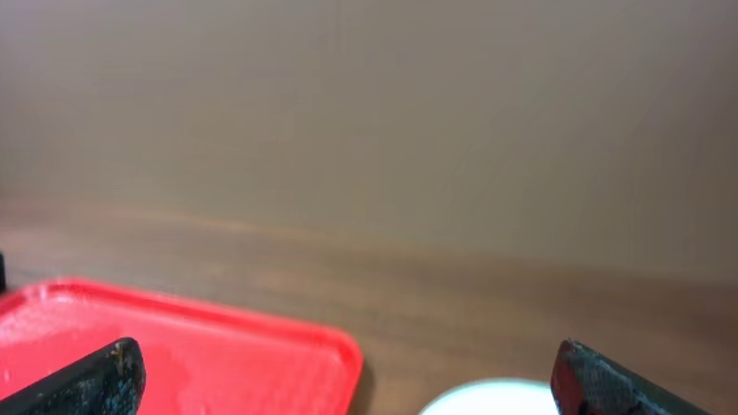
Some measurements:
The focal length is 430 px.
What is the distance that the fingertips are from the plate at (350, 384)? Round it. about 12 in
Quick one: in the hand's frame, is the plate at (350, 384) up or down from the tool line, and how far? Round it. down 9 in
